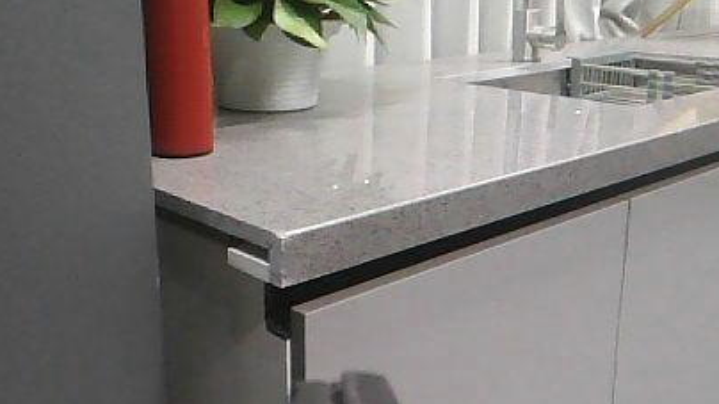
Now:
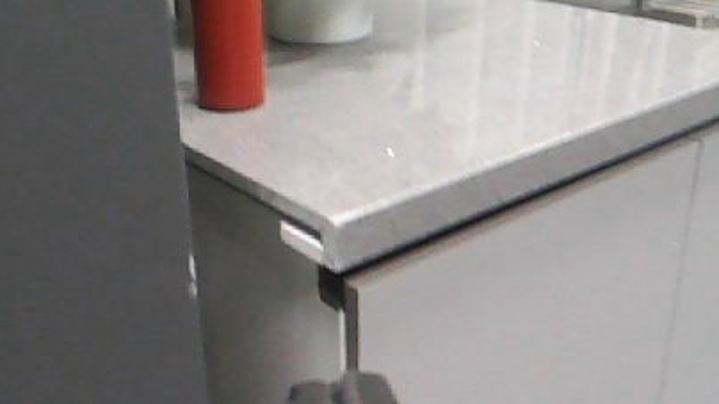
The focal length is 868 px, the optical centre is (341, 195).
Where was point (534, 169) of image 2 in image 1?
[475, 207]
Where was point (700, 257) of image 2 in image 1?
[638, 316]
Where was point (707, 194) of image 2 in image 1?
[641, 252]
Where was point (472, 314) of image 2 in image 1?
[418, 350]
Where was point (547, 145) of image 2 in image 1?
[486, 183]
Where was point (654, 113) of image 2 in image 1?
[586, 164]
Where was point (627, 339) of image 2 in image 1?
[571, 394]
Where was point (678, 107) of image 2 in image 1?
[609, 161]
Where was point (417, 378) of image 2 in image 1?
out of view
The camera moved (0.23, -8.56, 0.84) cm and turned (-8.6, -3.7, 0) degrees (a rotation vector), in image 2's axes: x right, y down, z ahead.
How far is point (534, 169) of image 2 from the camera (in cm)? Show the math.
Same point in image 1: (475, 207)
Lens distortion: small
Without the rotation = (475, 207) rotated by (8.6, 3.7, 0) degrees = (535, 75)
Parallax in y = 75 - 169 = -94 px
Pixels from centre = 75 - 195 = -120 px
Depth = (focal length · move down - pixels from centre · move ahead) / parallax = (868 · (-8.56) - (-120) · 0.84) / (-94) = (-7430.08 - (-100.8)) / (-94) = -7329.28 / (-94) = 78.0 cm
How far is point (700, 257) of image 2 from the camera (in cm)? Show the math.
Same point in image 1: (638, 316)
Lens distortion: small
Without the rotation = (638, 316) rotated by (8.6, 3.7, 0) degrees = (699, 186)
Parallax in y = 186 - 257 = -71 px
Pixels from centre = 186 - 195 = -9 px
Depth = (focal length · move down - pixels from centre · move ahead) / parallax = (868 · (-8.56) - (-9) · 0.84) / (-71) = (-7430.08 - (-7.56)) / (-71) = -7422.52 / (-71) = 104.5 cm
